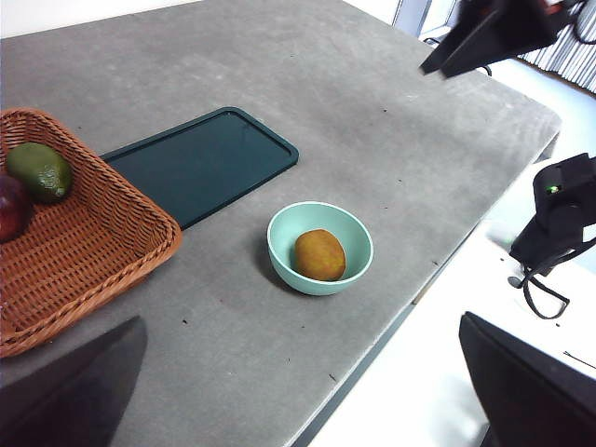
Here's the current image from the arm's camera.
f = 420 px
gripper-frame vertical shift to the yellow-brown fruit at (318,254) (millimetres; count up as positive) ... -123
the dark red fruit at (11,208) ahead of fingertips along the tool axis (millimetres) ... 291
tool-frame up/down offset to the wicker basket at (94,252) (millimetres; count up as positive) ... -117
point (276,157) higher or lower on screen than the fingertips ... higher
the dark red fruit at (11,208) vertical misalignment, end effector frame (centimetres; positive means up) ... -6
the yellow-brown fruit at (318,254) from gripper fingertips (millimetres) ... 341
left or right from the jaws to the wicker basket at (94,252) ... left
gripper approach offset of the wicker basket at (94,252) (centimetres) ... 31
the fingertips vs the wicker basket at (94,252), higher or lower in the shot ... lower
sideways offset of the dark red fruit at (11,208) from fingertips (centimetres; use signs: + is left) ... 29
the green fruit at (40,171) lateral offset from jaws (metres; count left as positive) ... 0.28
